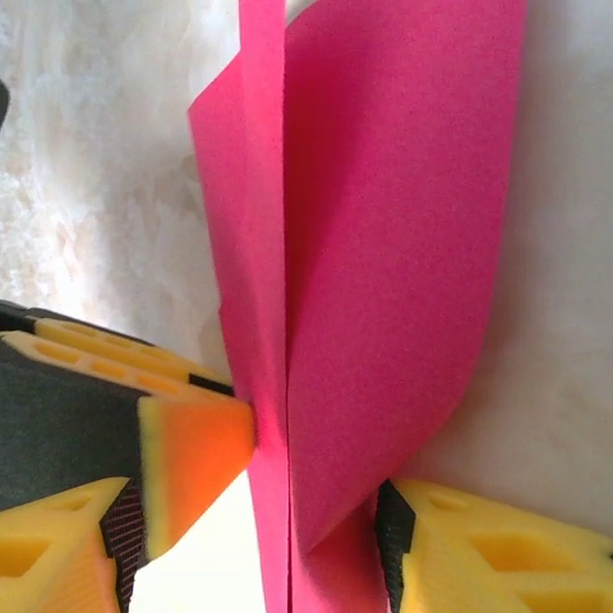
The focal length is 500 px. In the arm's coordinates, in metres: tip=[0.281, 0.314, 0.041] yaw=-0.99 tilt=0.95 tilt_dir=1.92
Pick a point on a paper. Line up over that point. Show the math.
Paper: pixel (354, 226)
Spot straight below the gripper: (319, 473)
Offset right in the image ≈ -0.001 m
Offset up in the image ≈ 0.049 m
Image right, in the arm's axes = (cos(yaw), sin(yaw)) = (cos(-0.99), sin(-0.99)) = (0.549, -0.836)
Image up, in the arm's axes = (-sin(yaw), cos(yaw)) = (0.836, 0.549)
Move = offset right × image right + offset up × image up = -0.001 × (0.549, -0.836) + 0.049 × (0.836, 0.549) = (0.040, 0.028) m
New position = tip + move = (0.281, 0.314) + (0.040, 0.028) = (0.321, 0.342) m
Distance to move = √(0.040² + 0.028²) = 0.049 m
Lined up already (within 0.02 m)? 0.049 ≥ 0.02, so no
